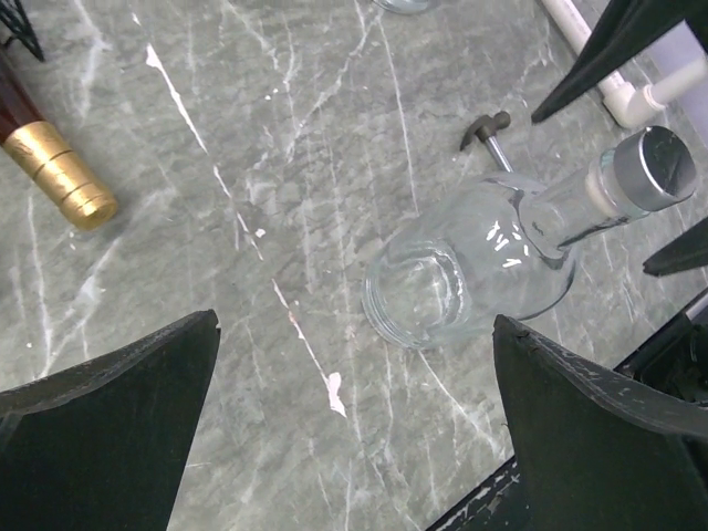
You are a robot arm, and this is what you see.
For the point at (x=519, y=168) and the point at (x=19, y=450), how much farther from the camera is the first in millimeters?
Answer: ~410 millimeters.
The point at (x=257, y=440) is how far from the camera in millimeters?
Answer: ~328 millimeters.
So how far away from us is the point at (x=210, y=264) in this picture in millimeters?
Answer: ~352 millimeters.
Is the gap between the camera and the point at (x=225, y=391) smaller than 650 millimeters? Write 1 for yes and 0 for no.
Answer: 1
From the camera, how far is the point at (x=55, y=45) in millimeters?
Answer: ~360 millimeters.
